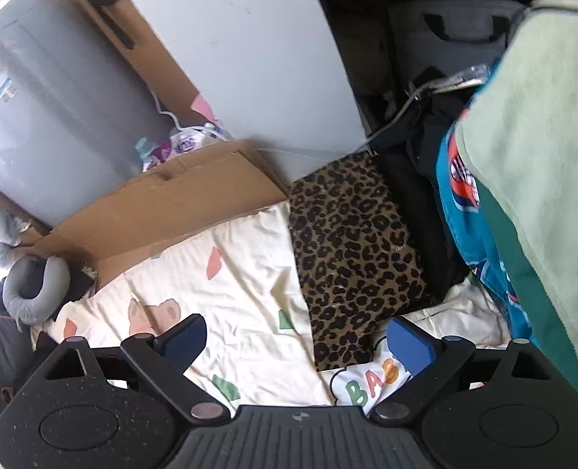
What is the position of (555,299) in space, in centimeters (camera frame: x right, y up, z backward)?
(20.5, -4.9, -17.3)

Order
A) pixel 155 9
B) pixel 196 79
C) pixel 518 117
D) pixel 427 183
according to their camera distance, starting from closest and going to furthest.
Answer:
1. pixel 518 117
2. pixel 155 9
3. pixel 196 79
4. pixel 427 183

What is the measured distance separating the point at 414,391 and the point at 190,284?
68.7cm

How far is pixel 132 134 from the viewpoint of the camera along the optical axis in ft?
2.38

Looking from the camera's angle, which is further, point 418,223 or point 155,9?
point 418,223

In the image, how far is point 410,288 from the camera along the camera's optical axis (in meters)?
0.47

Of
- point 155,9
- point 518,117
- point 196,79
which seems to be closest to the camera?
point 518,117

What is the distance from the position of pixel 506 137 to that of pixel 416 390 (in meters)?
0.25

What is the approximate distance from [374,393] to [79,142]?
0.80 m

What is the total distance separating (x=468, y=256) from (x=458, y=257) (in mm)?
53

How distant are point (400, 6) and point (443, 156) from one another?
0.40 meters

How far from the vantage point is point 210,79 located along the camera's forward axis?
1.511 feet

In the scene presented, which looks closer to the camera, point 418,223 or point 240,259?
point 418,223

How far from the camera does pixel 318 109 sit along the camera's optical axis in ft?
1.75

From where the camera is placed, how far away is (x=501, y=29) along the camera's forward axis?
0.45 metres

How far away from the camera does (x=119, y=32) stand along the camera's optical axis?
576 millimetres

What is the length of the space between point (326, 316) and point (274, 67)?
0.42 meters

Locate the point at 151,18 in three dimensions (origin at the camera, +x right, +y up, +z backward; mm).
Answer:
(-209, 322, -353)

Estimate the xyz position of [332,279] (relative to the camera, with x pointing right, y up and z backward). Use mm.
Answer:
(71, -74, -504)

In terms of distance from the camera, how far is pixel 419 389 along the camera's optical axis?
0.199ft

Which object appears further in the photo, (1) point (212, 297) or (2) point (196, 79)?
(1) point (212, 297)

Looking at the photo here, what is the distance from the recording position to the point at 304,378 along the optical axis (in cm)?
48.5

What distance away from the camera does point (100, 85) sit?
0.63m
